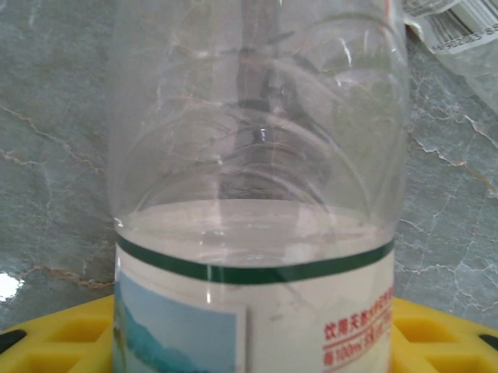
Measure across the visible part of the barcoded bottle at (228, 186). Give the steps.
Real size ≈ 11.0 cm
Endpoints: (109, 186), (403, 186)
Apparent size = 403 - 109 = 294 px
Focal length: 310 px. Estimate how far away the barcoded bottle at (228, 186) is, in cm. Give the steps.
Depth = focal length * real size / apparent size = 310 * 11.0 / 294 = 11.6 cm
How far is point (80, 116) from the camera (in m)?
0.094
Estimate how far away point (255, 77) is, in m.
0.107
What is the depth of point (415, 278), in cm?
12.8
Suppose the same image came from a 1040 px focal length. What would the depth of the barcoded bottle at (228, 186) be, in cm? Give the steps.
Depth = focal length * real size / apparent size = 1040 * 11.0 / 294 = 38.9 cm
